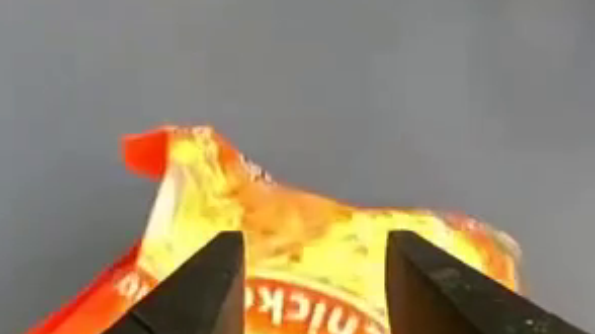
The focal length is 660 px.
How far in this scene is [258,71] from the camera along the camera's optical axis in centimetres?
24.8

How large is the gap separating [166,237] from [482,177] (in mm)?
118

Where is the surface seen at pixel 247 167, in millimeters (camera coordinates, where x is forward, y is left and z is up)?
(177, 13, 0)

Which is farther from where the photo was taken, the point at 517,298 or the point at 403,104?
the point at 403,104

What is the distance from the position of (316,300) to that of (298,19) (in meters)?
0.14

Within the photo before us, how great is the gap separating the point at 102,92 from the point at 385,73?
10.5 cm

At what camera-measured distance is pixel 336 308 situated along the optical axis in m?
0.15

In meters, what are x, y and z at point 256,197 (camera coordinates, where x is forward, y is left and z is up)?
(0.173, 0.011, -0.008)

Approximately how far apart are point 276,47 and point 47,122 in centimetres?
8.9

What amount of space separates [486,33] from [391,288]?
18.3 centimetres

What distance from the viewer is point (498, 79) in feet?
0.82

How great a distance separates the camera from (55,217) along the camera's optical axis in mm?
214

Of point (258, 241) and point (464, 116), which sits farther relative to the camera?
point (464, 116)

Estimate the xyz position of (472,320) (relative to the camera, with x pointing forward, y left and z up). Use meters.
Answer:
(0.075, -0.020, -0.017)

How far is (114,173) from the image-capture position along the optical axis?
22.3cm

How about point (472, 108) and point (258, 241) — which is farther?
point (472, 108)

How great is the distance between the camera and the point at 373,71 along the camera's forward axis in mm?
250

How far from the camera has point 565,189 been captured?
0.23 m

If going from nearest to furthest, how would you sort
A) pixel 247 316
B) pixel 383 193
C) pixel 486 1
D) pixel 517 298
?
pixel 517 298
pixel 247 316
pixel 383 193
pixel 486 1

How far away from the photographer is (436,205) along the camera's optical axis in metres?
0.22

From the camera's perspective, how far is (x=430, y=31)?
0.856 ft

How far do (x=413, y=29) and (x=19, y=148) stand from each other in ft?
0.51

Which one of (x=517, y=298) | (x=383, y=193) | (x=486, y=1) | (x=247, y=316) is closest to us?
(x=517, y=298)
